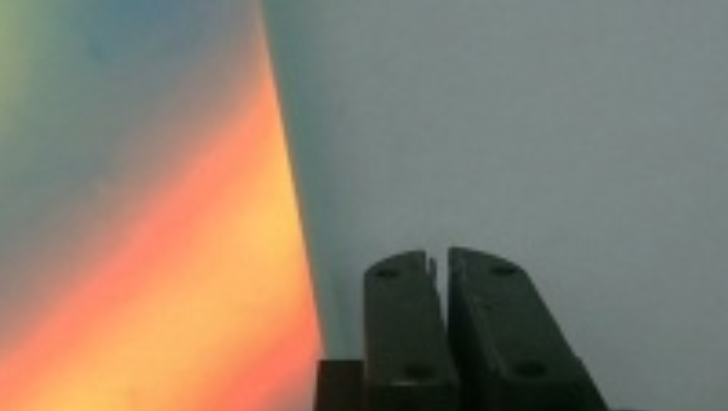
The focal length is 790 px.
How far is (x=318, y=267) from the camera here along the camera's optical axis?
108mm

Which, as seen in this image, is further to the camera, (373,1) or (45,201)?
(373,1)

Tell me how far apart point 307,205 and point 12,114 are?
0.165 feet

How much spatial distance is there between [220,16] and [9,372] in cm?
7.0

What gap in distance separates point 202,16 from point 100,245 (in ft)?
0.167

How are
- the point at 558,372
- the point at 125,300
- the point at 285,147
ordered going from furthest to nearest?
the point at 285,147
the point at 125,300
the point at 558,372

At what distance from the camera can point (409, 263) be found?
0.096m

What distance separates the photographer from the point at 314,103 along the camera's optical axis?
0.433ft

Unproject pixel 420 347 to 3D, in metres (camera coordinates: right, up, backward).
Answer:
(0.006, -0.014, -0.077)

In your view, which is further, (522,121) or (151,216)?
(522,121)

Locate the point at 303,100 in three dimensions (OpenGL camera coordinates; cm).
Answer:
(-1.0, 1.7, -13.2)

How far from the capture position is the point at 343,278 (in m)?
0.116

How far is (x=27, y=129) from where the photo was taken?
0.128 meters

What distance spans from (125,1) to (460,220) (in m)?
0.068

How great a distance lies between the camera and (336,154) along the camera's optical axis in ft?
0.419

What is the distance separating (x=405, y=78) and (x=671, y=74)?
0.044m

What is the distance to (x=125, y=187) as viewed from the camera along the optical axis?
0.108m

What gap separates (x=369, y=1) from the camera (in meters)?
0.140

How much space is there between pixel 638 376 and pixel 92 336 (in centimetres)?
7.5

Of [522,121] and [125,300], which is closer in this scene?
[125,300]

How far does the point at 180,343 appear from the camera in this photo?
9.5cm

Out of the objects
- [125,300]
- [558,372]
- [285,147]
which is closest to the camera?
[558,372]

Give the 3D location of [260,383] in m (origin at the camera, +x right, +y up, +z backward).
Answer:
(-0.012, -0.021, -0.093)
